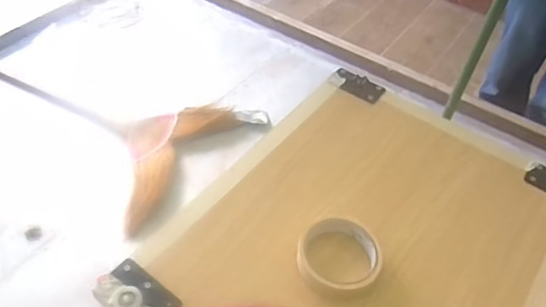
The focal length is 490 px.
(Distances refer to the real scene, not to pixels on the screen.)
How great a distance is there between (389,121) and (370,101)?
0.155 feet

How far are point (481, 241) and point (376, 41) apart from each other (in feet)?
5.922

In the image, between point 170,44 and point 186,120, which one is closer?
point 186,120

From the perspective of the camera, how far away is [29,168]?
1.084m

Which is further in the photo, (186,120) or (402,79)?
(402,79)

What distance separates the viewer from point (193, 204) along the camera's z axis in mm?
612

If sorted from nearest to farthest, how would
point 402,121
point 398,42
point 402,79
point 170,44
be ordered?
point 402,121 < point 402,79 < point 170,44 < point 398,42

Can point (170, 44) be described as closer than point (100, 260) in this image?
No

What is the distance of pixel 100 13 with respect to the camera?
59.33 inches

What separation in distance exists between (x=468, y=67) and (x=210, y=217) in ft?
1.960

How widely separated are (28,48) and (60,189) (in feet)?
1.825

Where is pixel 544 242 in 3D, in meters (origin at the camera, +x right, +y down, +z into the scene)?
(0.327, 0.107, 0.599)

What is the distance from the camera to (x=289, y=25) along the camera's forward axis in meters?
1.482

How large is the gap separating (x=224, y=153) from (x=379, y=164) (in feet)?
1.798

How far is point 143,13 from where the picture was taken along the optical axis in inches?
60.19

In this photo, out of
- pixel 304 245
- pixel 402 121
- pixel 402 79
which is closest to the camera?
pixel 304 245

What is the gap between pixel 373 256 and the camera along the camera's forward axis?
55.5cm

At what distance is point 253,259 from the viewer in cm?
55.6

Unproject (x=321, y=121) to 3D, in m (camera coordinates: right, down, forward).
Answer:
(0.070, -0.046, 0.713)

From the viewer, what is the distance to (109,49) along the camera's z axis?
4.741 feet

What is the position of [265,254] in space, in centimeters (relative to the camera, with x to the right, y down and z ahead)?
(-0.9, 11.5, 56.1)

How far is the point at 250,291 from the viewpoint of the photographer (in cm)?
52.8

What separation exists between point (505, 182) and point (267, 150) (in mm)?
320
